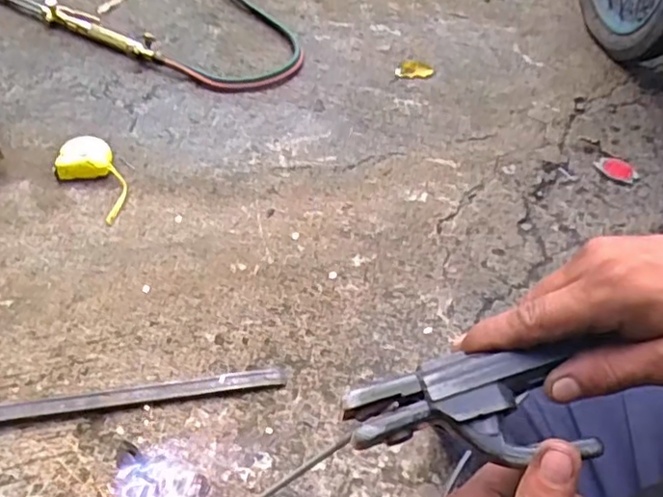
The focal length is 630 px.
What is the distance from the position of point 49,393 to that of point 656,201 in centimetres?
104.1

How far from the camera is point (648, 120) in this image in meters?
1.36

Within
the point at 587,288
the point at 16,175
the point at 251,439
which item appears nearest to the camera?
the point at 587,288

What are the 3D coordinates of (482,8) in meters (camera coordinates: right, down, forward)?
(0.450, -0.717, 1.864)

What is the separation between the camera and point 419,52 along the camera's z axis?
1511 mm

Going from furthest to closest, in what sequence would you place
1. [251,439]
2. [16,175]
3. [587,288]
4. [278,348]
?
1. [16,175]
2. [278,348]
3. [251,439]
4. [587,288]

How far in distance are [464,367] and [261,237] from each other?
70.7cm

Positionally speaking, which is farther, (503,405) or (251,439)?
(251,439)

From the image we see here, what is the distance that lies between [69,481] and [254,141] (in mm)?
693

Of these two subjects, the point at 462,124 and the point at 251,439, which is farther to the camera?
the point at 462,124

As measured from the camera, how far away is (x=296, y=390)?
30.51 inches

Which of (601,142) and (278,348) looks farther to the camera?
(601,142)

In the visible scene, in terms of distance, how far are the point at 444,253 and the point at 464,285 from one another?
67 millimetres

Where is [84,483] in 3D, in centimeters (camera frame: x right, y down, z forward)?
(-27.1, 25.7, 68.5)

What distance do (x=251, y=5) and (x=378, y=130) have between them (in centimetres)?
61.4

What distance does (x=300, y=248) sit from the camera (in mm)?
960

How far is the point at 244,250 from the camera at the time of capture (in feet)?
3.17

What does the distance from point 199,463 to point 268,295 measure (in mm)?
270

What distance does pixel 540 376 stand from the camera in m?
0.31

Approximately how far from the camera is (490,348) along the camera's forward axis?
314 mm

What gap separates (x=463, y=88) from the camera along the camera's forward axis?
1.39 m

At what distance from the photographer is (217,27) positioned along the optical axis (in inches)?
60.46

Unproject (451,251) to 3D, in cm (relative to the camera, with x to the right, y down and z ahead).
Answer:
(18.6, 0.5, 97.1)
